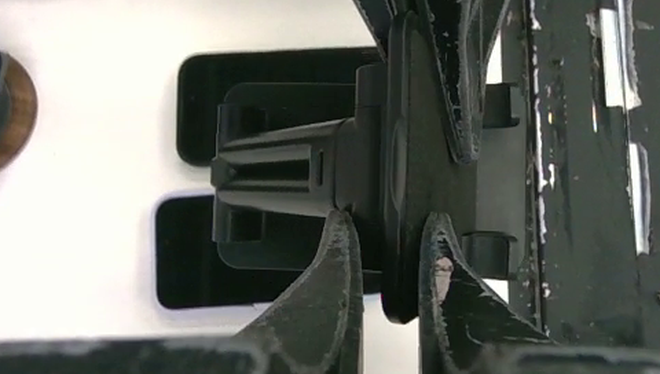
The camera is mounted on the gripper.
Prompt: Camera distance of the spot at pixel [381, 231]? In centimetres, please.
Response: Around 13.0cm.

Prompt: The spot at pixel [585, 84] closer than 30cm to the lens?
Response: No.

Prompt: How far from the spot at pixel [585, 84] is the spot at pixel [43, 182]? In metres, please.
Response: Around 0.362m.

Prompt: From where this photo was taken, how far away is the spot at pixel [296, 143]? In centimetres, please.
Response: Around 16.6cm.

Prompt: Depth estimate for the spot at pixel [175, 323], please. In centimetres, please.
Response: Around 38.6cm.

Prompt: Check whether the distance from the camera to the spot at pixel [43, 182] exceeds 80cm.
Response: No.

